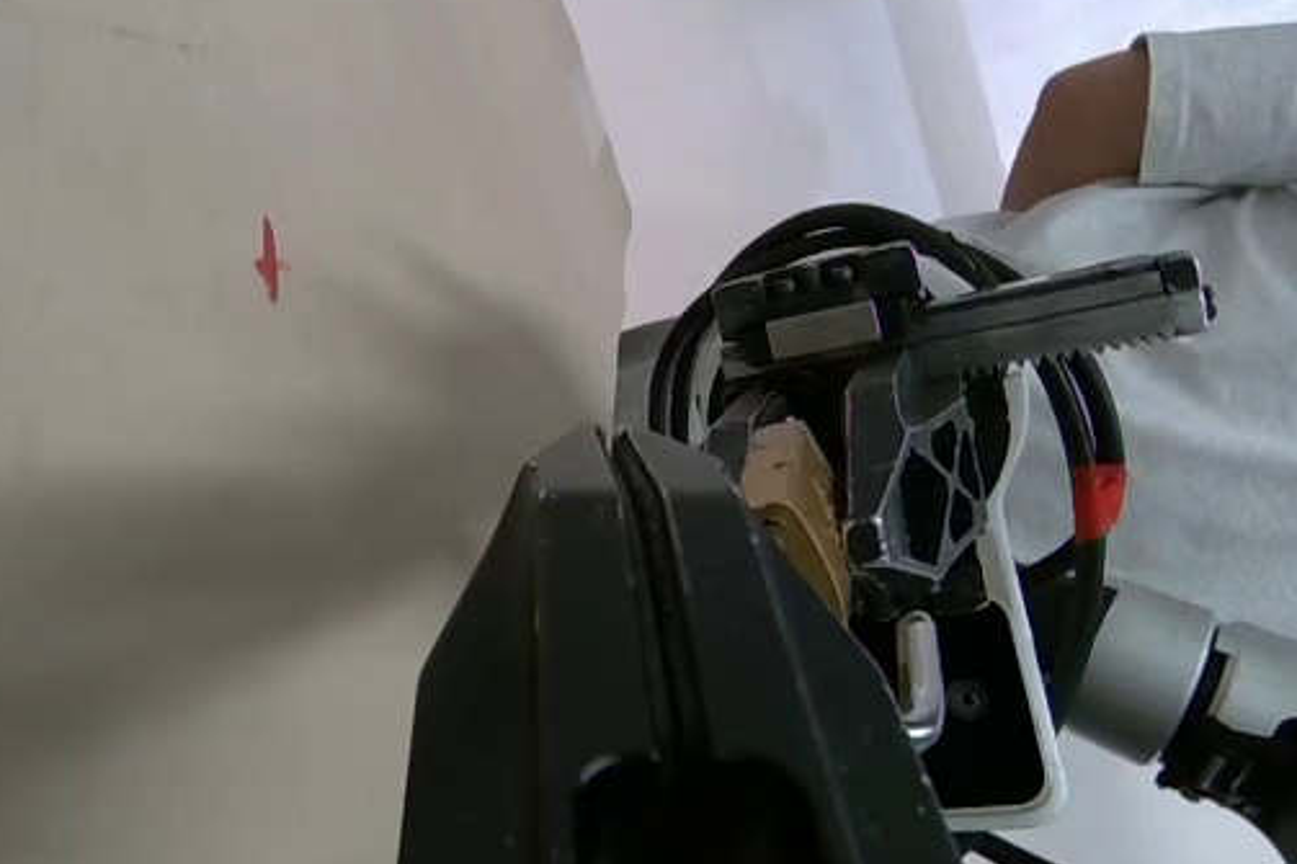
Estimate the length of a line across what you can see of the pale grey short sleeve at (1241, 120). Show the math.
Real size ≈ 10.6 cm
Endpoints: (1240, 28), (1243, 183)
Size in pixels = √((1243 − 1240)² + (183 − 28)²) = 155 px
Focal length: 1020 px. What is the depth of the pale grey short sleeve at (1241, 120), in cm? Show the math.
Distance from the camera = focal length × real size ÷ size in pixels = 1020 × 10.6 ÷ 155 = 69.8 cm
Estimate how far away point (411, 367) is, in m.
0.226
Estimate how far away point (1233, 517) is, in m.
0.666
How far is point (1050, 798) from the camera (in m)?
0.181
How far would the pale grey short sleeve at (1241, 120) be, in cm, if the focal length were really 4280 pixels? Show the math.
Distance from the camera = focal length × real size ÷ size in pixels = 4280 × 10.6 ÷ 155 = 292.7 cm
